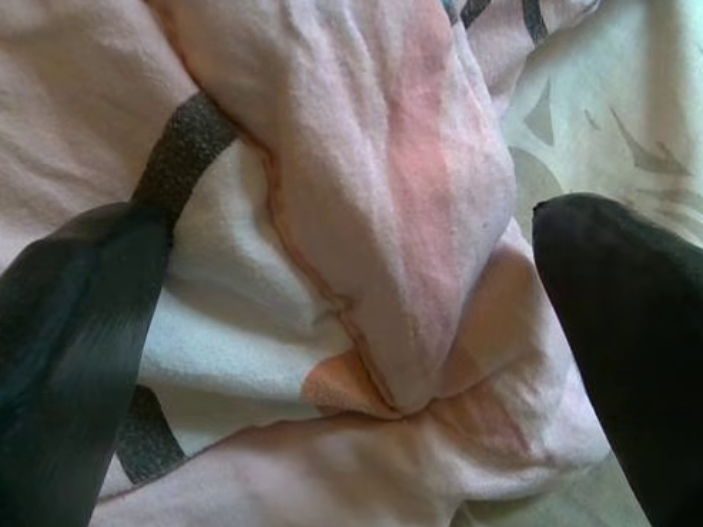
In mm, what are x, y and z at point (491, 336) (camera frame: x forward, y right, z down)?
(109, 26, 14)

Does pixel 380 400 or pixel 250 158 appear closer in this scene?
pixel 250 158

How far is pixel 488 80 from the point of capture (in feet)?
0.371

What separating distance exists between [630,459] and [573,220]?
36 mm

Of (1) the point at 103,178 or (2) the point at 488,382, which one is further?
(2) the point at 488,382

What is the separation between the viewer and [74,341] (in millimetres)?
62

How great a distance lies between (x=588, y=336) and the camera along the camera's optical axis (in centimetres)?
8.9

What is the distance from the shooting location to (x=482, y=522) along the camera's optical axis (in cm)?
14.4

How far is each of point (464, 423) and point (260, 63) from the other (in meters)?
0.078

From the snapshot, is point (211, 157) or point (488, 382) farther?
point (488, 382)

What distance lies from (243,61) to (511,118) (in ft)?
0.323

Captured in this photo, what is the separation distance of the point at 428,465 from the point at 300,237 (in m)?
0.055

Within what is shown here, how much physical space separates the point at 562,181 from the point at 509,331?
7.0 centimetres

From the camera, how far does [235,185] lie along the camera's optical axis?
0.090 meters

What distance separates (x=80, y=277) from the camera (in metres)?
0.066

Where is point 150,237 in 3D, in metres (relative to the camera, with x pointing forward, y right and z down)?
(0.085, -0.030, -0.004)

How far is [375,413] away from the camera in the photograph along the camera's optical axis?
11.3cm

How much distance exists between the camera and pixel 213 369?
3.90 inches

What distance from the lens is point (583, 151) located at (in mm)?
163

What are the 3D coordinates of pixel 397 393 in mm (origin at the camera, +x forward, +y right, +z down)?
(107, 8, 24)

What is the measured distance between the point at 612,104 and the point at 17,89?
152 mm
